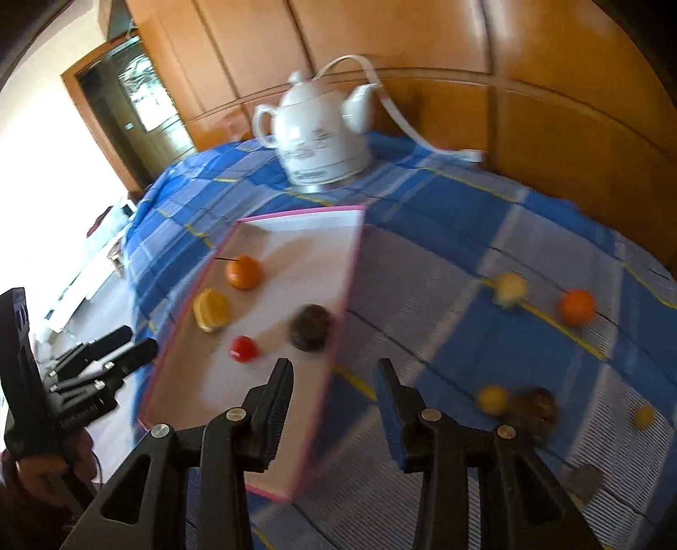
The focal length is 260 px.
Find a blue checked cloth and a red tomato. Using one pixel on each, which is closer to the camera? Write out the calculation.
Blue checked cloth: at (445, 226), depth ~ 27.5 cm
Red tomato: at (243, 348), depth ~ 22.2 cm
Comparison: 22.2 < 27.5
Closer: red tomato
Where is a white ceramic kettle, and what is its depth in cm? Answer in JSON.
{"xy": [318, 128], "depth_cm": 30.6}
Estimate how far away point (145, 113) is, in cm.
243.7
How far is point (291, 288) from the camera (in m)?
0.275
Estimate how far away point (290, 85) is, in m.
0.475
